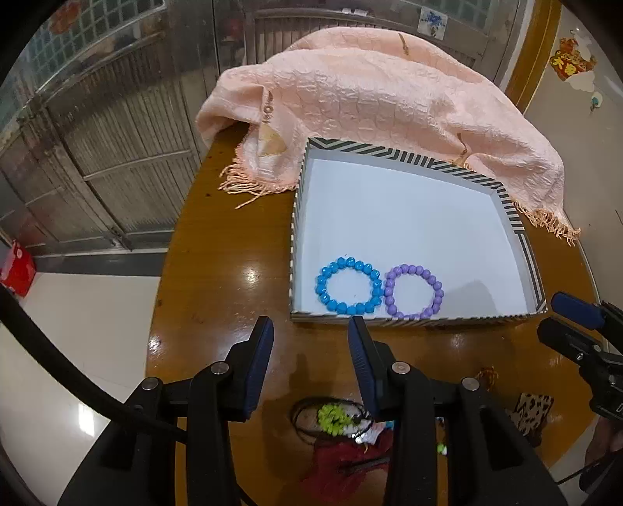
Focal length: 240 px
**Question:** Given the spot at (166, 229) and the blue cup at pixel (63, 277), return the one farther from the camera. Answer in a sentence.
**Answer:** No blue cup in view, so I can't say.

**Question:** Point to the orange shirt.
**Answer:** I don't see any orange shirt in this image.

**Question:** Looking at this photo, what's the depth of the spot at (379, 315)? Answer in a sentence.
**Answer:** That's 215 mm.

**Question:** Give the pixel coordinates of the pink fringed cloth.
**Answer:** (382, 101)

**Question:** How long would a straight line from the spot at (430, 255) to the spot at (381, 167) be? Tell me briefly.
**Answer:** Around 145 mm, point to point.

